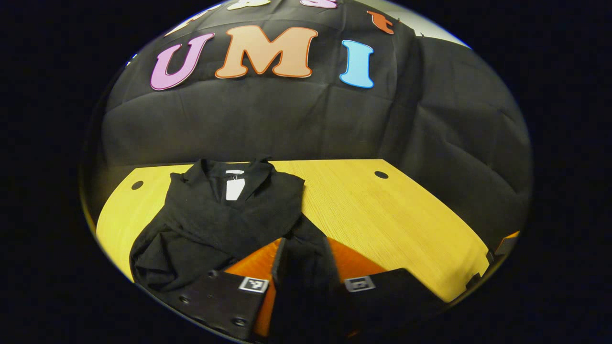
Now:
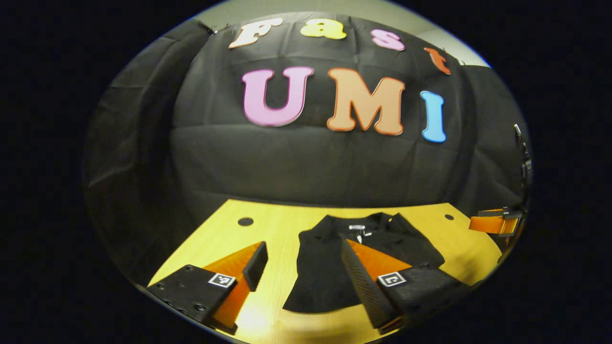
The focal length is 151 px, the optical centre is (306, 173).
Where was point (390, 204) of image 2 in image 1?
[301, 155]
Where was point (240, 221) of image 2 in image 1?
[133, 186]
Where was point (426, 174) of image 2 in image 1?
[343, 122]
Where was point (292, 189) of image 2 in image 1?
[184, 148]
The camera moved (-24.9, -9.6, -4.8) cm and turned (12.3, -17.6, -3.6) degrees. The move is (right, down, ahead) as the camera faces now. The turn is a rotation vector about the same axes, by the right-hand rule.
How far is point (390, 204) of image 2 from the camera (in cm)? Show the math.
Match in image 1: (301, 155)
Lens distortion: too large to triangulate
Estimated depth: about 62.5 cm
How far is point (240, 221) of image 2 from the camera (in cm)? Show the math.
Match in image 1: (133, 186)
Lens distortion: too large to triangulate
Estimated depth: about 42.5 cm
